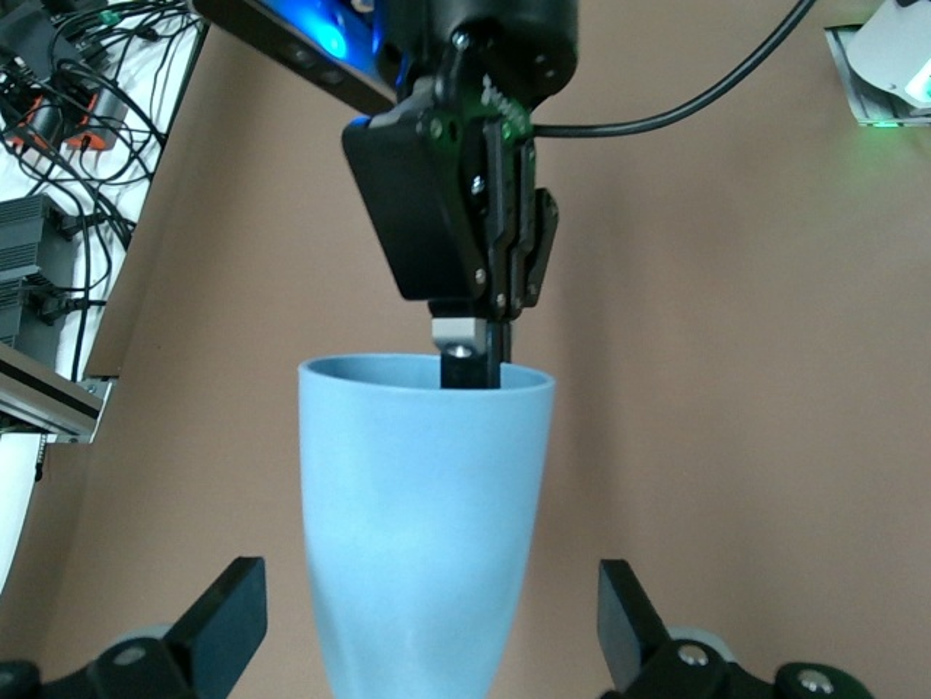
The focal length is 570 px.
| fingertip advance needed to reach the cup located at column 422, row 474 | 3.5 cm |
